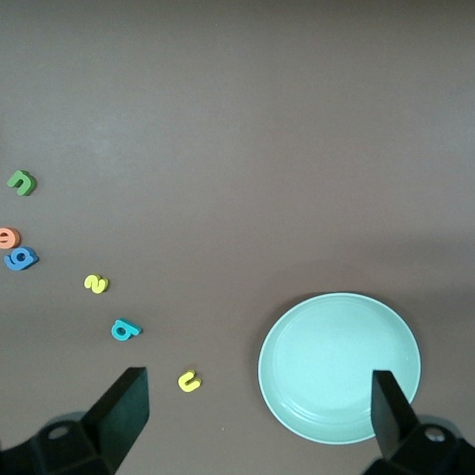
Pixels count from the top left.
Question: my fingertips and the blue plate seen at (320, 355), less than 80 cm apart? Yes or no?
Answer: Yes

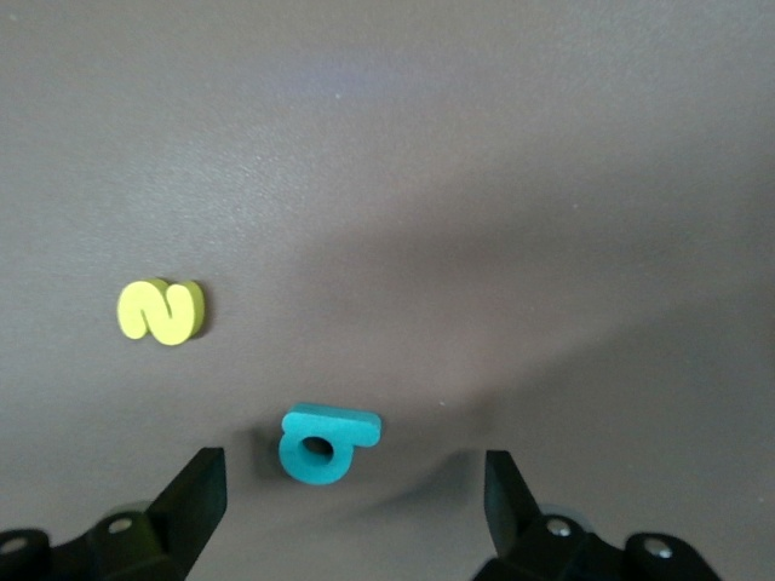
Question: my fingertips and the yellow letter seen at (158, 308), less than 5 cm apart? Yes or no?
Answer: No

